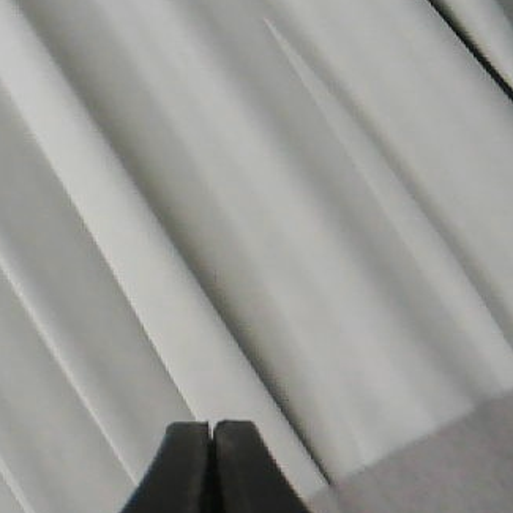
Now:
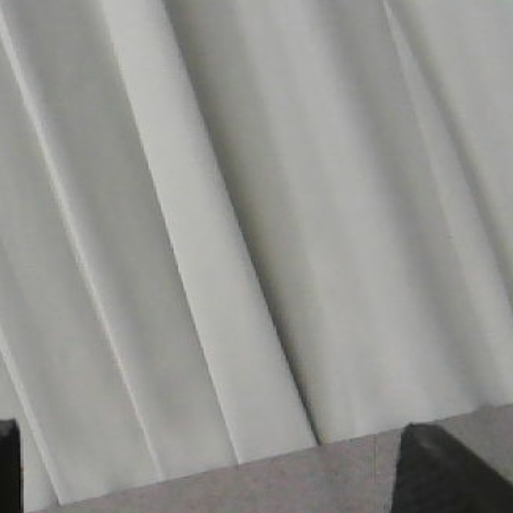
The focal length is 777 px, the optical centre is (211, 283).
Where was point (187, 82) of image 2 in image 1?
[110, 155]
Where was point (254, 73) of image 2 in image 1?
[173, 131]
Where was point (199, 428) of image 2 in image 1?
hidden
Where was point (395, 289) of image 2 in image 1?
[361, 304]
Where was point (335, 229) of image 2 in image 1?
[288, 260]
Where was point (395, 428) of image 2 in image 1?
[400, 444]
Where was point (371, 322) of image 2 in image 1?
[348, 343]
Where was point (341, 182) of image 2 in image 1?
[281, 212]
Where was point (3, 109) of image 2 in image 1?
out of view
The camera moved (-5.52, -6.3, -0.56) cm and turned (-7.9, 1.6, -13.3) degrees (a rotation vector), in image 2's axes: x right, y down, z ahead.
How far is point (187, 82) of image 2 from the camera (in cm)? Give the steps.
In image 1: (110, 155)
Lens distortion: small
Without the rotation = (110, 155) rotated by (7.9, -1.6, 13.3) degrees = (130, 18)
Shift in y = 18 − 82 = -64 px
Pixels from centre = 18 − 283 = -265 px
Depth = (focal length × move down − pixels from centre × move ahead) / shift = (777 × (-6.3) − (-265) × (-0.56)) / (-64) = (-4895.1 − 148.4) / (-64) = -5043.5 / (-64) = 78.8 cm
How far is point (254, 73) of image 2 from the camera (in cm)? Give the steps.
In image 1: (173, 131)
Lens distortion: small
Without the rotation = (173, 131) rotated by (7.9, -1.6, 13.3) degrees = (200, 9)
Shift in y = 9 − 73 = -64 px
Pixels from centre = 9 − 283 = -274 px
Depth = (focal length × move down − pixels from centre × move ahead) / shift = (777 × (-6.3) − (-274) × (-0.56)) / (-64) = (-4895.1 − 153.44) / (-64) = -5048.54 / (-64) = 78.9 cm
